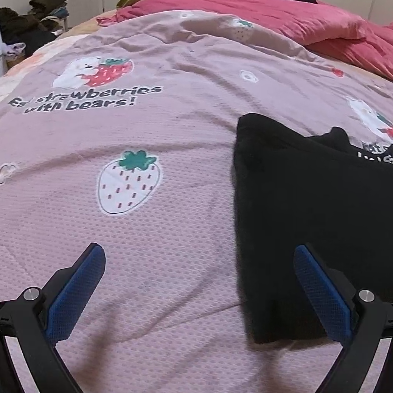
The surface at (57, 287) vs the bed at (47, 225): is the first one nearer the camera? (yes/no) yes
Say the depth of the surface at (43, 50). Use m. 0.489 m
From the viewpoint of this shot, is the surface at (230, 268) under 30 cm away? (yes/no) yes
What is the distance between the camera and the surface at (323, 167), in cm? 24.1 cm
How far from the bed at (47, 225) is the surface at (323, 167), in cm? 29.4 cm
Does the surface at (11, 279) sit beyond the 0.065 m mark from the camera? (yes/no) yes
